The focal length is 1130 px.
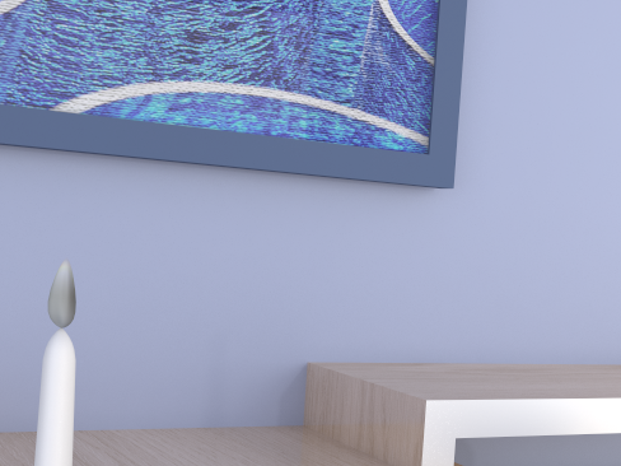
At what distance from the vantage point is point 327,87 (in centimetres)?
209

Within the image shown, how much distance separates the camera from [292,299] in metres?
2.15

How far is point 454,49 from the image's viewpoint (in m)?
2.19

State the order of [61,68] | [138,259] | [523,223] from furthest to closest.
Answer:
[523,223]
[138,259]
[61,68]

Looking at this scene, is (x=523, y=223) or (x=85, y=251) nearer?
(x=85, y=251)

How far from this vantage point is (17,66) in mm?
1871

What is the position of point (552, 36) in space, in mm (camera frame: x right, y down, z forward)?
(512, -416, 2369)

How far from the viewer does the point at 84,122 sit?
191cm

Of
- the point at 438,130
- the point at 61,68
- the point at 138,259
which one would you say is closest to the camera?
the point at 61,68

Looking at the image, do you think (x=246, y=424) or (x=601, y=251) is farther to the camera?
(x=601, y=251)

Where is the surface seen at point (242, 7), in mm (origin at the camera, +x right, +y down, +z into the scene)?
(-116, -393, 2020)

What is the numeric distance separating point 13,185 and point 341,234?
605 mm

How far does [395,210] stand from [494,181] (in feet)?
0.79

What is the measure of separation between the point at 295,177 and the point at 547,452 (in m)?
0.83

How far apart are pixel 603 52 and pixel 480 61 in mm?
320

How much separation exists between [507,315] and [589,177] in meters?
0.36

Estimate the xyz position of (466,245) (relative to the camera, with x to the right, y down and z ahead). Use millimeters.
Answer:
(319, 24, 2298)

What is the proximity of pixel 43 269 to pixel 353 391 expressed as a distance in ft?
1.85

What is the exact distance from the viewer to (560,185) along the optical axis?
239cm

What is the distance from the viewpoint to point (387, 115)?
2.14 meters

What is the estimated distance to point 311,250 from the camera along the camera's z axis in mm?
2160

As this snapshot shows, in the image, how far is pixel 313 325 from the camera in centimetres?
217
